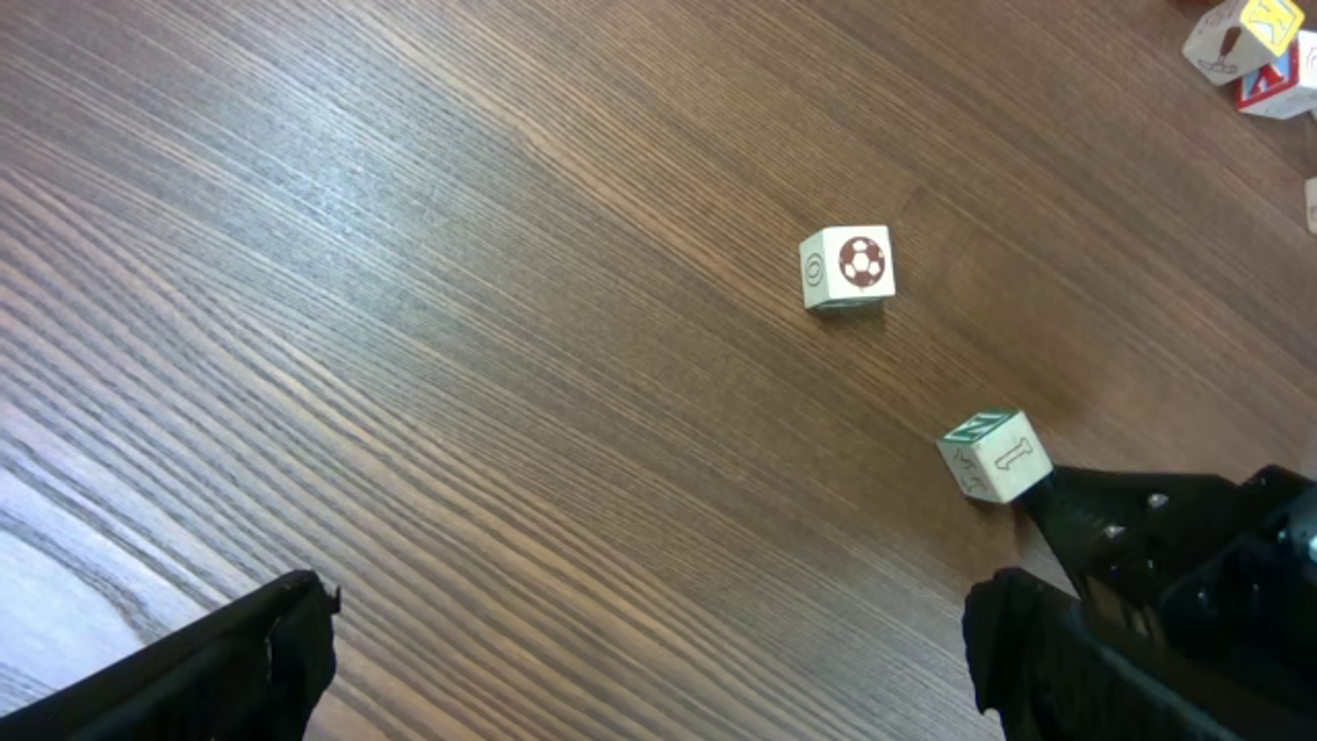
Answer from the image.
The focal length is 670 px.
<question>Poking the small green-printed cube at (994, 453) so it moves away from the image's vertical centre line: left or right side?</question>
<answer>left</answer>
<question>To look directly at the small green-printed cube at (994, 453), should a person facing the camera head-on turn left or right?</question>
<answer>left</answer>
